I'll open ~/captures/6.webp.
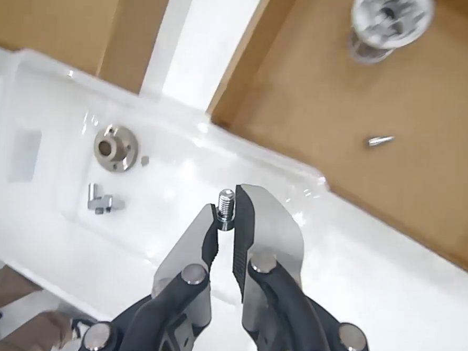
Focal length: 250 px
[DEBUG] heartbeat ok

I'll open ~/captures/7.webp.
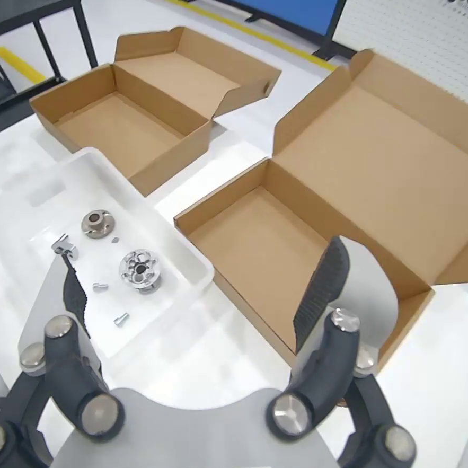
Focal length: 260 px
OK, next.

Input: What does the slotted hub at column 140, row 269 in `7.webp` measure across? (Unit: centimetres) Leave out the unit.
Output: 5
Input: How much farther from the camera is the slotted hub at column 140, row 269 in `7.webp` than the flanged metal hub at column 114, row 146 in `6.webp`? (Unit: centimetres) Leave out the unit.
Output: 7
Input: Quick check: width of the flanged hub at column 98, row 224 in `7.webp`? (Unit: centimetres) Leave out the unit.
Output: 5
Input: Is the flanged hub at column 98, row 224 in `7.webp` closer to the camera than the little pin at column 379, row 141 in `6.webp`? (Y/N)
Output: N.
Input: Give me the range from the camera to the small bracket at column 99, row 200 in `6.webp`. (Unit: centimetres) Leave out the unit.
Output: 32
